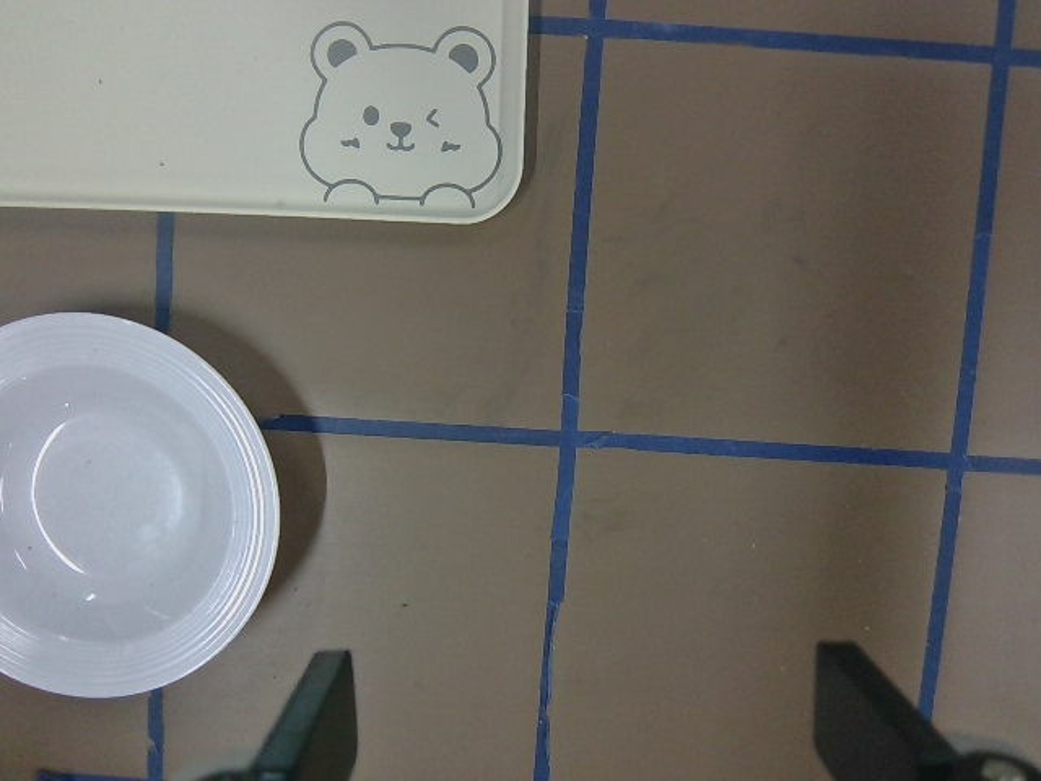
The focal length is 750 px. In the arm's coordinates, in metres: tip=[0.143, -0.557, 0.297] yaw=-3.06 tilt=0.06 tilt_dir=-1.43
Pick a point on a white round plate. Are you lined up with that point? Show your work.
White round plate: pixel (139, 488)
Where the gripper would land: (548, 468)
Error right in the image: about -0.245 m
Error up in the image: about -0.008 m
Image right, in the arm's axes = (cos(yaw), sin(yaw)) = (cos(-3.06), sin(-3.06)) = (-0.997, -0.082)
Image up, in the arm's axes = (-sin(yaw), cos(yaw)) = (0.082, -0.997)
Move = error right * image right + error up * image up = -0.245 * (-0.997, -0.082) + (-0.008) * (0.082, -0.997) = (0.244, 0.028) m
New position = tip + move = (0.143, -0.557) + (0.244, 0.028) = (0.387, -0.529) m
Distance to move = sqrt(0.244^2 + 0.028^2) = 0.246 m
Lined up (within 0.02 m)? 0.246 >= 0.02, so no
